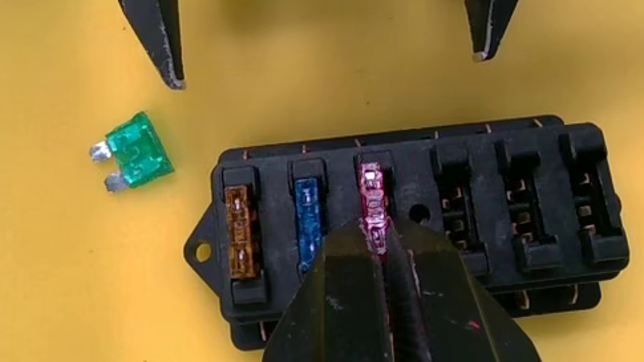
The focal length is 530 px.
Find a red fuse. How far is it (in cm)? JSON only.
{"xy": [243, 252], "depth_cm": 10.9}
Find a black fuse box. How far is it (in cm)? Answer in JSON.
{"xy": [518, 191], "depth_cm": 11.7}
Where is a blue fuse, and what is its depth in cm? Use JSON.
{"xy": [308, 208], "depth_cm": 11.2}
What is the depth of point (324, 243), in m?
0.095
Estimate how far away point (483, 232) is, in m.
0.114
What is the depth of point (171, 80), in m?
0.114
